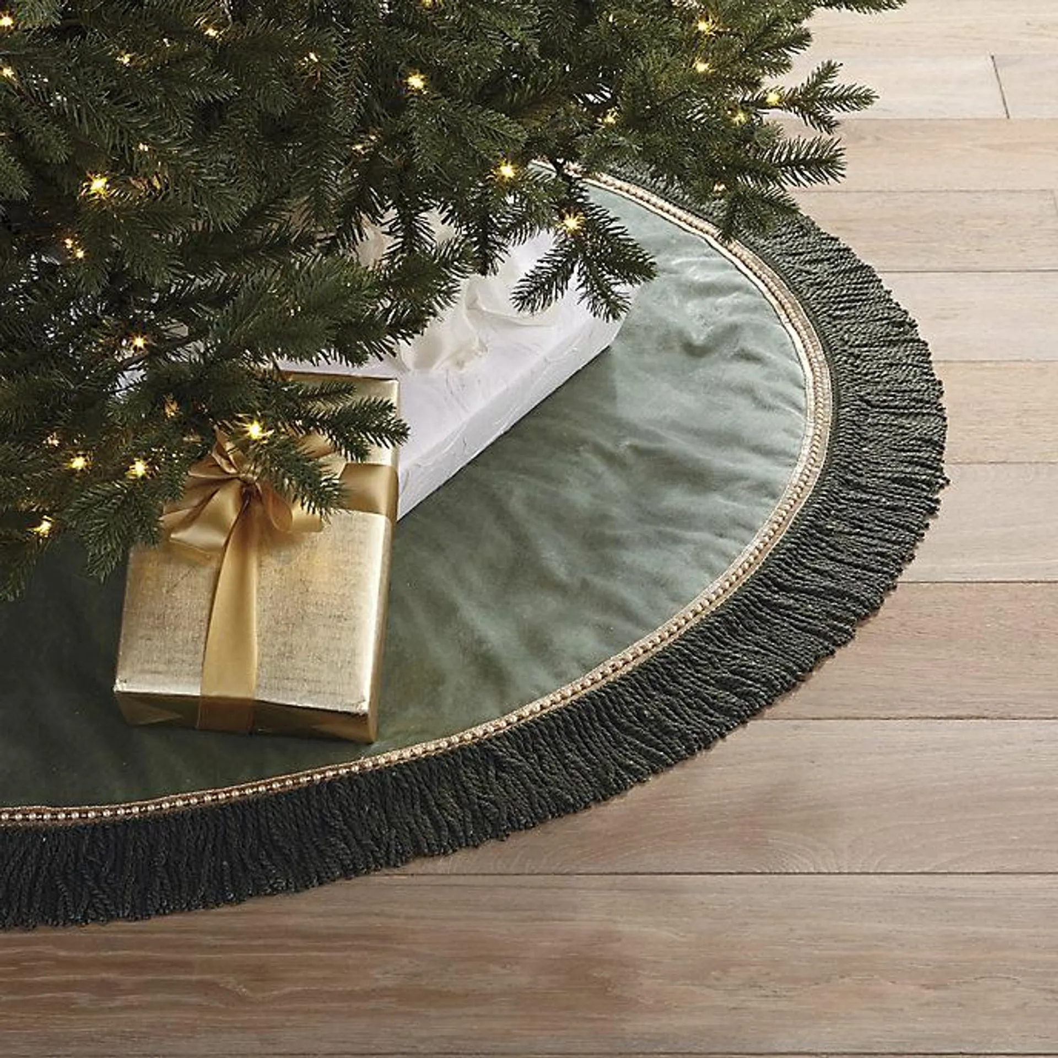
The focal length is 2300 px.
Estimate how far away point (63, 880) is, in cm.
179.6
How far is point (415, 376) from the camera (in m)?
1.96
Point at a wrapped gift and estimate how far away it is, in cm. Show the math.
Pixel: (264, 604)
Edges: (162, 722), (397, 388)
Size in the image = sqrt((397 - 162)^2 + (722 - 388)^2) = 408 px
Actual size: about 32.2 cm
Distance from the camera = focal length * actual size / size in the image = 2300 * 32.2 / 408 = 181.5 cm
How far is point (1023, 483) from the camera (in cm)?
202.4
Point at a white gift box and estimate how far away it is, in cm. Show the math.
Pixel: (479, 370)
Edges: (400, 456), (575, 288)
Size in the image = sqrt((575 - 400)^2 + (456 - 288)^2) = 243 px
Actual size: about 20.9 cm
Distance from the camera = focal length * actual size / size in the image = 2300 * 20.9 / 243 = 197.8 cm
